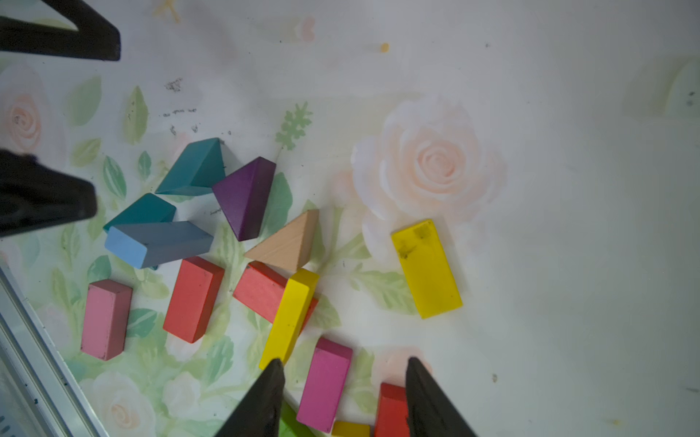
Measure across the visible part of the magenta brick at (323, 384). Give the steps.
Real size ≈ 2.9 cm
Edges: (306, 380), (342, 390)
Apparent size = √((342 − 306)² + (390 − 380)²) = 37 px
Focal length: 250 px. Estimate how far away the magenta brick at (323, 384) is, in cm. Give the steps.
Depth = focal length × real size ÷ apparent size = 250 × 2.9 ÷ 37 = 19.6 cm
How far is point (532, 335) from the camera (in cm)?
17.7
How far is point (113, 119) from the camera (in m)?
0.21
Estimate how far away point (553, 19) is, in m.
0.16
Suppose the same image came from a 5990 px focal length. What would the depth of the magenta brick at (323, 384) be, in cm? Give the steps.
Depth = focal length × real size ÷ apparent size = 5990 × 2.9 ÷ 37 = 469.5 cm
